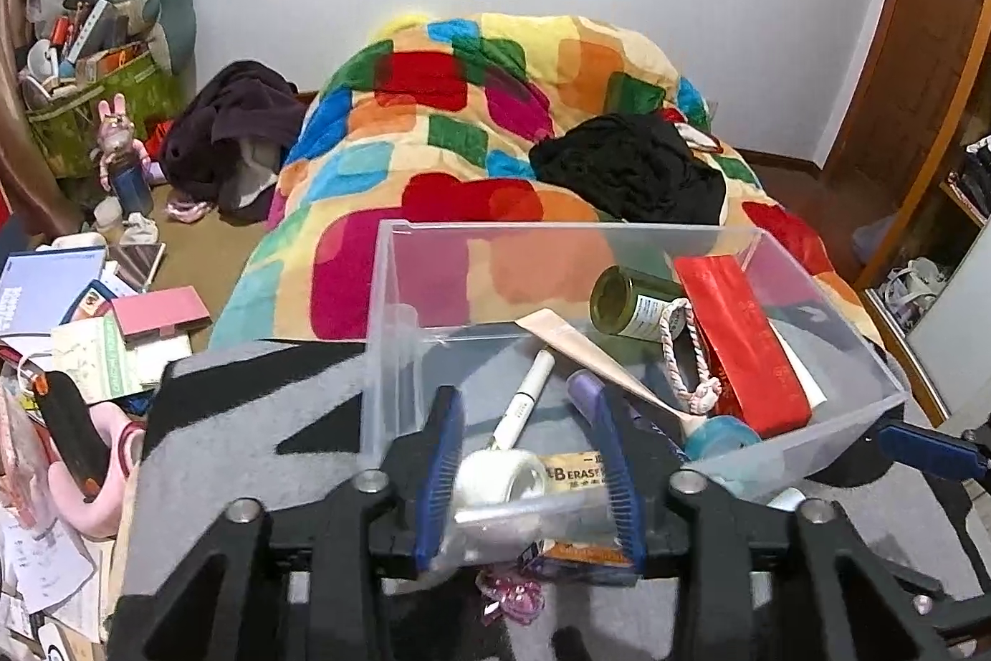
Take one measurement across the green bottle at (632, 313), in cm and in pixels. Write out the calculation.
Real size ~ 3.8 cm
Edge pixels: (626, 336), (644, 272)
Size in the image = sqrt((644 - 626)**2 + (336 - 272)**2) = 66 px
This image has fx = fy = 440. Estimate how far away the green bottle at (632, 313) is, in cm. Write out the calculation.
Distance = focal length * real size / size in the image = 440 * 3.8 / 66 = 25.3 cm
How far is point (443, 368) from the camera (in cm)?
24.7
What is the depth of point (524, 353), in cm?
26.2
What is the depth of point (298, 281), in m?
0.367
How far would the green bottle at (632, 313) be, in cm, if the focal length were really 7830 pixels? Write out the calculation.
Distance = focal length * real size / size in the image = 7830 * 3.8 / 66 = 450.8 cm
